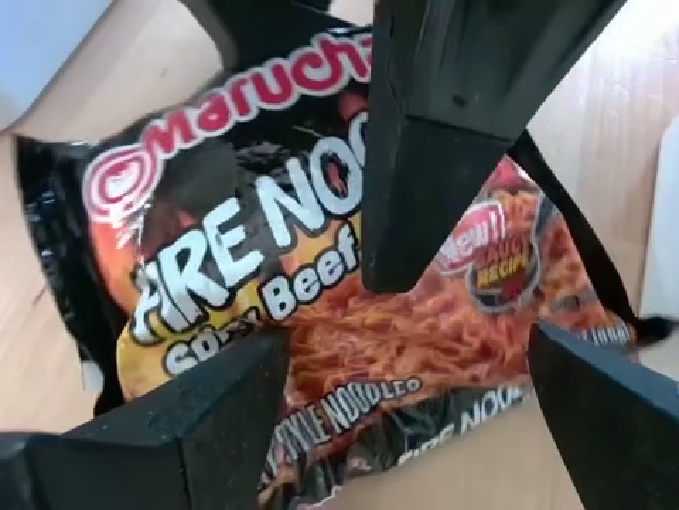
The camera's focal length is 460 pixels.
Operator: How far away from the viewer does point (630, 140) sit? Tell me briefly.
Robot: The camera is 0.174 m from point (630, 140).
Operator: How much is the distance from point (409, 468) to the dark noodle packet at (331, 269)? Tell me briefly.
Robot: They're about 0.064 m apart.
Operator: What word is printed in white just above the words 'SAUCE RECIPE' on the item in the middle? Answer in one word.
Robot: New
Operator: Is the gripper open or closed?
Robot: It is open
Operator: I want to know how far the dark noodle packet at (331, 269) is from the camera. Tell me briefly.
Robot: Estimated at 0.103 m.
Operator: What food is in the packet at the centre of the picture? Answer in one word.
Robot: Noodles
